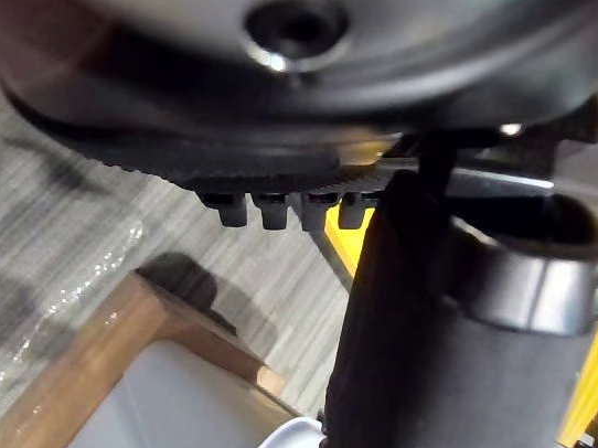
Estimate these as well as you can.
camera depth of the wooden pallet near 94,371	58.4 cm.
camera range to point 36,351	62.3 cm.
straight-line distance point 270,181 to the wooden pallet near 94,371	68.1 cm.
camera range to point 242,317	97.1 cm.
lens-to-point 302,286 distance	113.2 cm.
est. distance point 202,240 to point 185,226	5.7 cm.
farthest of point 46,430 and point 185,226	Point 185,226.
